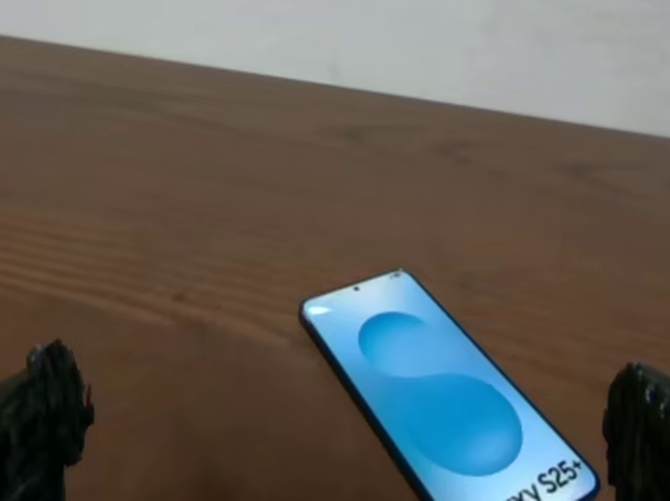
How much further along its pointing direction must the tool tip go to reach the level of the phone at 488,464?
113 mm.
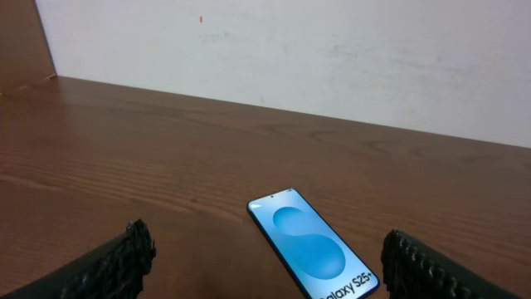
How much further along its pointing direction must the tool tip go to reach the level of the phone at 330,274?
113 mm.
